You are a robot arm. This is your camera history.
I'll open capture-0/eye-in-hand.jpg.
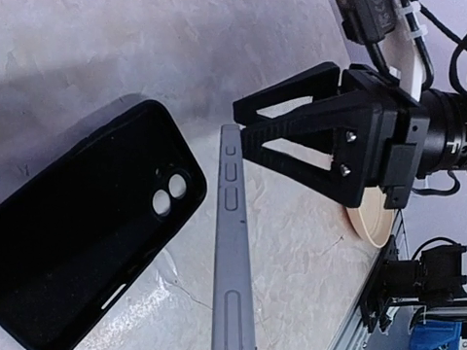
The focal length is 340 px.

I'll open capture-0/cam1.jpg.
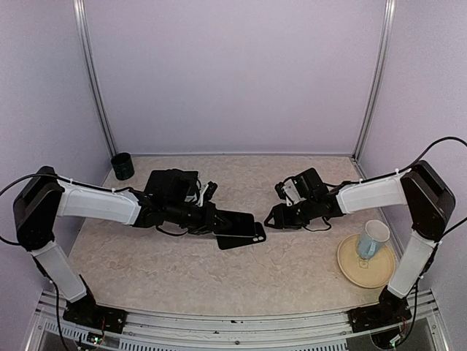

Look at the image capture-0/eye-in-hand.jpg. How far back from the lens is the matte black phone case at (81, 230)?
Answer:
Around 164 mm
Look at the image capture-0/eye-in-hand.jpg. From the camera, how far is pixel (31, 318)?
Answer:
Around 134 mm
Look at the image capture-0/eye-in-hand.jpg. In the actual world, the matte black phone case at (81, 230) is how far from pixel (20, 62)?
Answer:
Around 95 mm
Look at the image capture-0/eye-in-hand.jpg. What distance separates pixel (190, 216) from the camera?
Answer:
Around 220 mm
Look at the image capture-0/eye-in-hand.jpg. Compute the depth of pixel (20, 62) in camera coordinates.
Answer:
Around 151 mm
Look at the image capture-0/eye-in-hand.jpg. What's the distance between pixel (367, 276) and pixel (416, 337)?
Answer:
Around 383 mm
